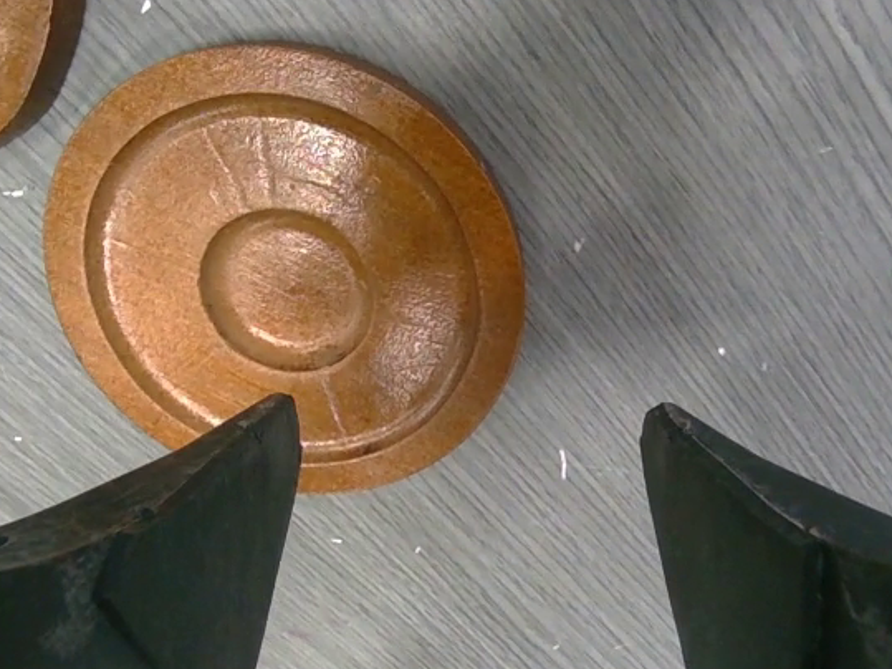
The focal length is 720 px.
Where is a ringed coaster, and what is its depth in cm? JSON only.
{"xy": [283, 252], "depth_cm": 16.3}
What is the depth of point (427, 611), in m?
0.220
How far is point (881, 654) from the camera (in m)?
0.061
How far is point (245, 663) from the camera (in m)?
0.118
